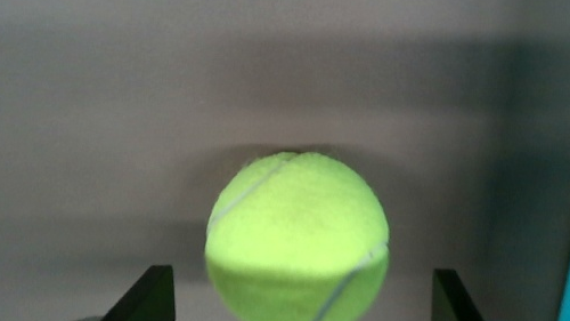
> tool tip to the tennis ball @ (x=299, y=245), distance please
approximately 2.4 centimeters
